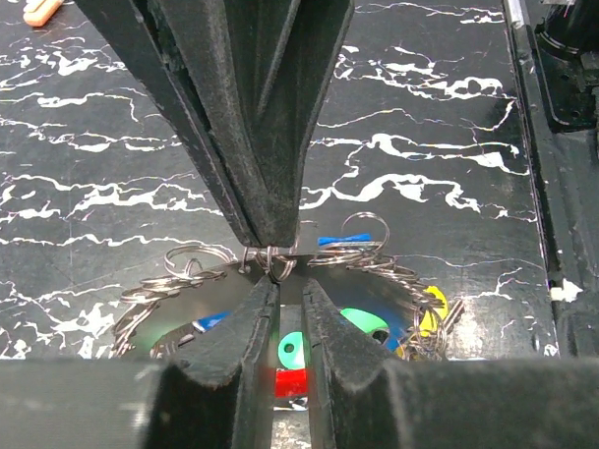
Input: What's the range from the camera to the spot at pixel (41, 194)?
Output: Approx. 0.336 m
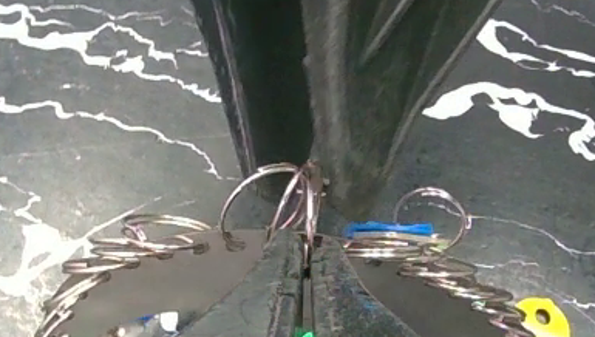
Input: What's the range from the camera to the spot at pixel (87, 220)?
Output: Approx. 0.252 m
